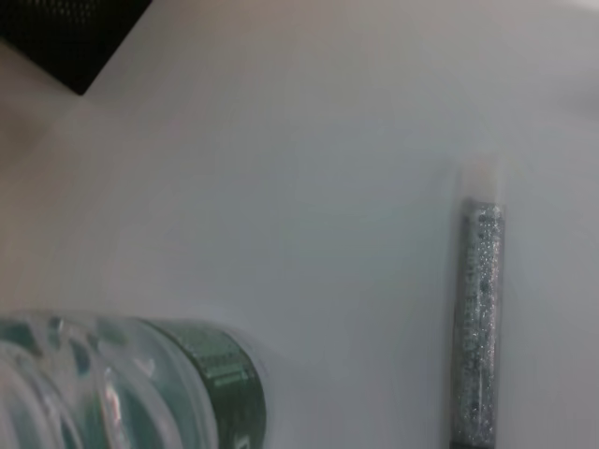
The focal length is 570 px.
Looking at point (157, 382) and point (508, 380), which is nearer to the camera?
point (157, 382)

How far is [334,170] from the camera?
21.5 cm

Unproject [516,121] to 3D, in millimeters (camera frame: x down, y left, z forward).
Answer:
(-39, -81, 209)

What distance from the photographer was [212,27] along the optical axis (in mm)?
234

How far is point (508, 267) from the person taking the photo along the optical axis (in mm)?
200

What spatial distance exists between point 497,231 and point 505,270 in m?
0.014

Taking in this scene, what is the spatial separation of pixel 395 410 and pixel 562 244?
81 mm

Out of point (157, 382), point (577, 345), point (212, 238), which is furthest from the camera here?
point (212, 238)

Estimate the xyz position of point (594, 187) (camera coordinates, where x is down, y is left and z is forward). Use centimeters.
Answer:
(-1.4, -10.5, 20.0)

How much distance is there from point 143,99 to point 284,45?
6.1 centimetres

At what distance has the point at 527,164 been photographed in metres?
0.205

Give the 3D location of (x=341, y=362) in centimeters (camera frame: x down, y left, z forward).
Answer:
(4.8, -1.7, 20.2)

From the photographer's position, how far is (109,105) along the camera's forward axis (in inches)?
9.24

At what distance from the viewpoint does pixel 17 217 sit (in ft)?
0.758

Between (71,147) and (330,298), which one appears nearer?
(330,298)

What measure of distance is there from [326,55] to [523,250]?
0.104 m

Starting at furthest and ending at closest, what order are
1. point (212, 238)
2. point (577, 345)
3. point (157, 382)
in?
point (212, 238), point (577, 345), point (157, 382)

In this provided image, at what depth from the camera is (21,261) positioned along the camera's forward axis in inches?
8.95

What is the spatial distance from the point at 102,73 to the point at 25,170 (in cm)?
5.1

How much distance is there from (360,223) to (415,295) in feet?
0.106

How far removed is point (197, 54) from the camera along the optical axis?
233 millimetres

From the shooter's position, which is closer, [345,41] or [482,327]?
[482,327]

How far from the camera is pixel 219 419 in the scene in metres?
0.129
